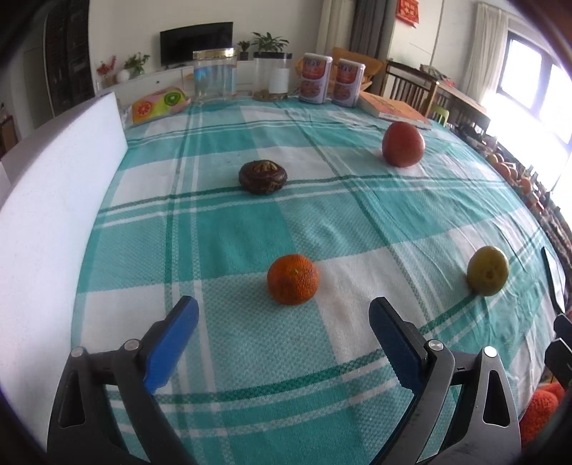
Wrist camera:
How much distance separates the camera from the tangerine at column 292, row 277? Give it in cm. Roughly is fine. The depth is 13 cm.
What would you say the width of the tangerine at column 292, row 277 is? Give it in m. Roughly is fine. Looks like 0.03 m.
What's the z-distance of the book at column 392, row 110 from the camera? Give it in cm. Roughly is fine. About 43 cm from the camera.
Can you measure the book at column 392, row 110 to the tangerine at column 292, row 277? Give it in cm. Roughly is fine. The distance is about 52 cm.
